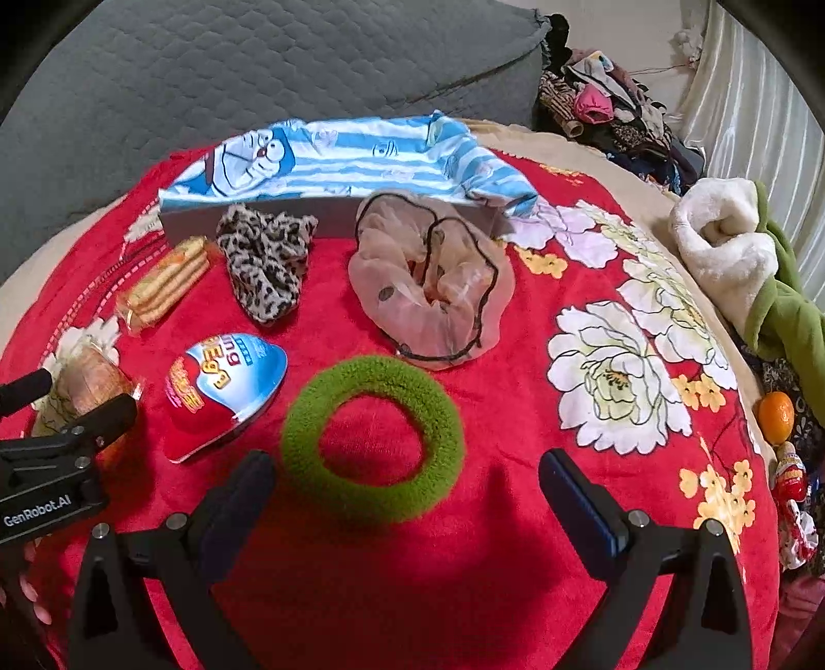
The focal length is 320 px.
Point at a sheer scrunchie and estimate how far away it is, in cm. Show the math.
Location: (428, 289)
Edge pixels: (348, 271), (511, 297)
Apparent size = sqrt((511 - 348)^2 + (297 - 271)^2) = 165 px
Physical size ≈ 8.8 cm
Distance from the camera = focal length * physical size / apparent size = 320 * 8.8 / 165 = 17.1 cm
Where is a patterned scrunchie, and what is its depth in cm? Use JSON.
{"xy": [266, 261], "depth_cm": 15.7}
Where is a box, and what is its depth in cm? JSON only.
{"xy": [330, 219], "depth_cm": 22.4}
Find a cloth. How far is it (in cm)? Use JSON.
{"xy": [361, 160], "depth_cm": 34.5}
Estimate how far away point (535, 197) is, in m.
0.202
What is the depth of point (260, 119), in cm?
48.4
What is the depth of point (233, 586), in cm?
9.0
